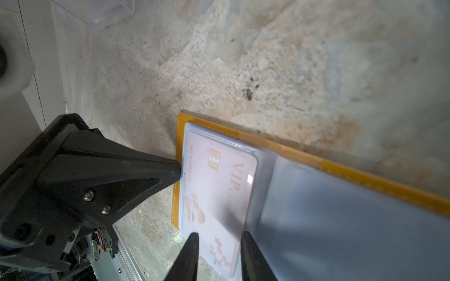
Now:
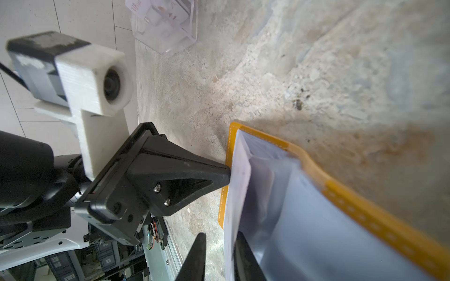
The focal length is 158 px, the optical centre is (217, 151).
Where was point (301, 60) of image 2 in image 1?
[250, 47]
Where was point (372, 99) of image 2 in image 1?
[312, 91]
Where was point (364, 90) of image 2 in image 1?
[305, 81]
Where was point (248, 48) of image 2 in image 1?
[195, 28]
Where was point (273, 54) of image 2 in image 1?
[222, 37]
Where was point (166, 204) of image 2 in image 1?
[104, 212]
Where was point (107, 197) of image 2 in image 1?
[3, 220]
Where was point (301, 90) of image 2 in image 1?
[251, 79]
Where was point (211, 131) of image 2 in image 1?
[159, 122]
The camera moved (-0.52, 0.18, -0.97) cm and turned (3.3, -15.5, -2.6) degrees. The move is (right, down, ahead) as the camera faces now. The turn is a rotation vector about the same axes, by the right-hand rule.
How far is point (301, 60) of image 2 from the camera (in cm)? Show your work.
In image 1: (250, 47)
Lens distortion: small, but non-square pixels can throw off triangulation
Depth by eye: about 8.6 cm
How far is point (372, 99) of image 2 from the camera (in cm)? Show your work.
In image 1: (312, 91)
Lens distortion: small
Corrected for the turn = (312, 91) rotated by (-3.3, 15.5, 2.6) degrees = (384, 94)
Disparity in x = 384 - 372 = 12 px
Pixels from centre = 384 - 217 = 167 px
Depth = (focal length * move right - pixels from centre * move ahead) / disparity = (158 * (-0.52) - 167 * (-0.97)) / 12 = (-82.16 - (-161.99)) / 12 = 79.83 / 12 = 6.7 cm
